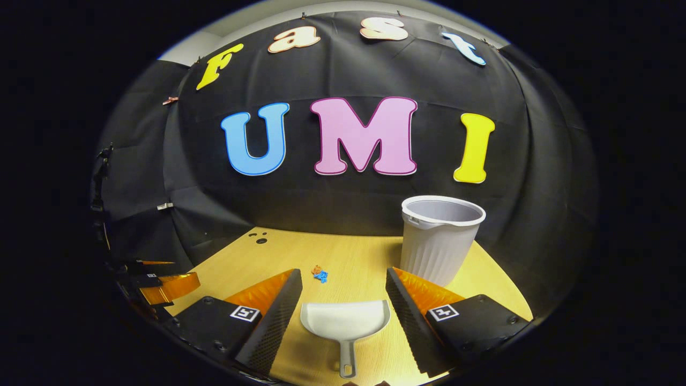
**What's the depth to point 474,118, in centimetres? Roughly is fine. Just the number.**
49

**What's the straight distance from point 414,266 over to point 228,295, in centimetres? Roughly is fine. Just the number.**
54

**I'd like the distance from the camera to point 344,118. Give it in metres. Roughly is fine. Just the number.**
0.56

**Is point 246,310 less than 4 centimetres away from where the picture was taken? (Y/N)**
N

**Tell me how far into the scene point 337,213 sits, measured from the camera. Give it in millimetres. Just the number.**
712

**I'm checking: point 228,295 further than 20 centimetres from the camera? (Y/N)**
Y

